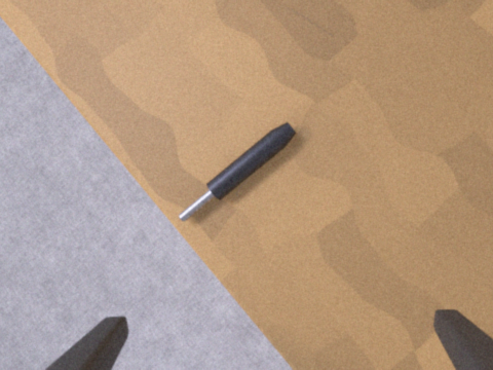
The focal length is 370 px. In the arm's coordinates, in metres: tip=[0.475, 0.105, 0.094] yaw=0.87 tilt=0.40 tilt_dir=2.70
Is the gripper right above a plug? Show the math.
Plug: pixel (242, 168)
Spot straight below the gripper: (289, 297)
Gap right in the image ≈ -0.016 m
Gap up in the image ≈ 0.053 m
Image right, in the arm's axes = (cos(yaw), sin(yaw)) = (cos(0.87), sin(0.87)) = (0.645, 0.764)
Image up, in the arm's axes = (-sin(yaw), cos(yaw)) = (-0.764, 0.645)
Move = gap right × image right + gap up × image up = -0.016 × (0.645, 0.764) + 0.053 × (-0.764, 0.645) = (-0.051, 0.022) m
Goal = tip + move = (0.475, 0.105) + (-0.051, 0.022) = (0.424, 0.127) m
Distance to move = √((-0.051)² + 0.022²) = 0.056 m
Lined up (within 0.02 m)? 0.056 ≥ 0.02, so no
